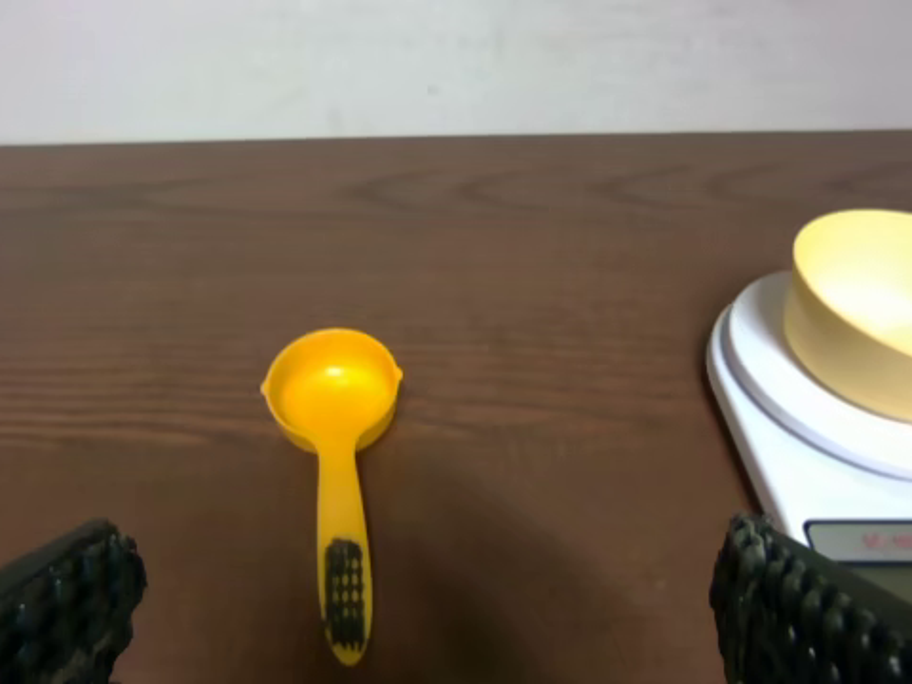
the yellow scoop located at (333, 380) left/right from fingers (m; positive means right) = -0.05
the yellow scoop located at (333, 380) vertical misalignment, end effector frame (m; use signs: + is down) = 0.09
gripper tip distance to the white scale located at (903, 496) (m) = 0.27
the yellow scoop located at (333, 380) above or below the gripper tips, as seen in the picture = above
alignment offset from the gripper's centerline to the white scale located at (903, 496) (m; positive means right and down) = 0.20, 0.10
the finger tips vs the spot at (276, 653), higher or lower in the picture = higher
